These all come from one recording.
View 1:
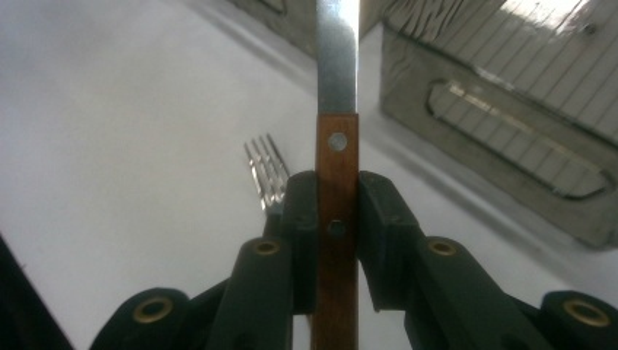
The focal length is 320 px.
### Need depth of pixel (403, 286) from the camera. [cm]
7.1 centimetres

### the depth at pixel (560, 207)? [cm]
15.5 centimetres

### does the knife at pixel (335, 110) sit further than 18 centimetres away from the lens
nope

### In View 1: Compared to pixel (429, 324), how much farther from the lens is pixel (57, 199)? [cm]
17.0 centimetres

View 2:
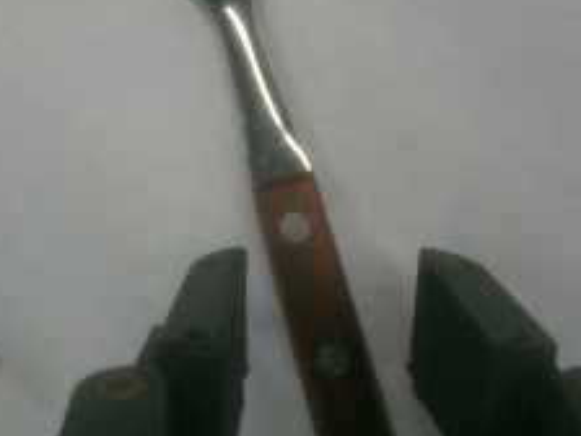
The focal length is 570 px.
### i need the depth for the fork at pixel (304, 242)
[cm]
10.2 centimetres

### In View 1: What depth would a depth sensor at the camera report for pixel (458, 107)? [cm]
15.4 centimetres

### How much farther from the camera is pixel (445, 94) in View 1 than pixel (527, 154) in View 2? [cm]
3.2 centimetres

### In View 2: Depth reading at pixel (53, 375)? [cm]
12.2 centimetres

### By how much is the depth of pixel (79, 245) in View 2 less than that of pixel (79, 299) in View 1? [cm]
7.8 centimetres

